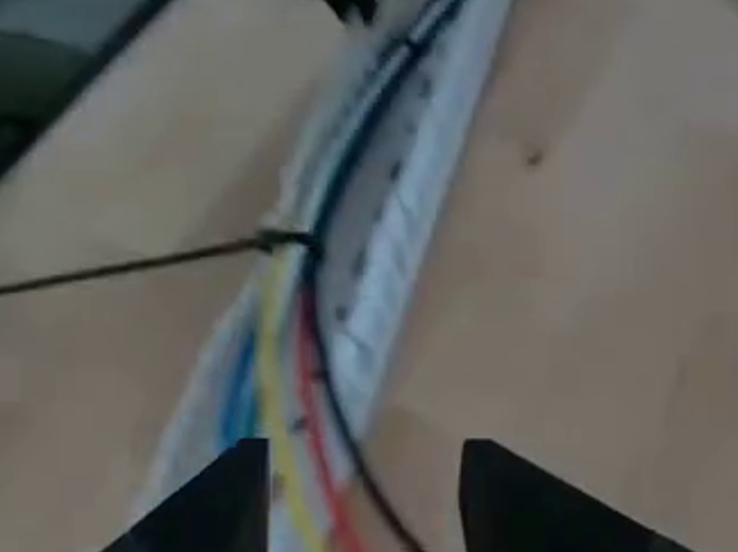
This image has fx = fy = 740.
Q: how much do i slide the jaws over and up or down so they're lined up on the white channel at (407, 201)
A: 1.4 in right and 0.1 in up to line up with the white channel at (407, 201).
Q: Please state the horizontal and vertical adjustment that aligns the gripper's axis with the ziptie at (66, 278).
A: The sideways and vertical offset from the gripper's axis to the ziptie at (66, 278) is 4.9 in left and 1.6 in down.
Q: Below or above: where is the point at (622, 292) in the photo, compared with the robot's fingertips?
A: The point at (622, 292) appears above the robot's fingertips in the photo.
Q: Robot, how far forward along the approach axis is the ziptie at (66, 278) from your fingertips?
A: Approximately 9.9 in.
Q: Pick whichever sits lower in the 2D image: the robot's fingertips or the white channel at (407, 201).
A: In the 2D image, the robot's fingertips appear lower than the white channel at (407, 201).
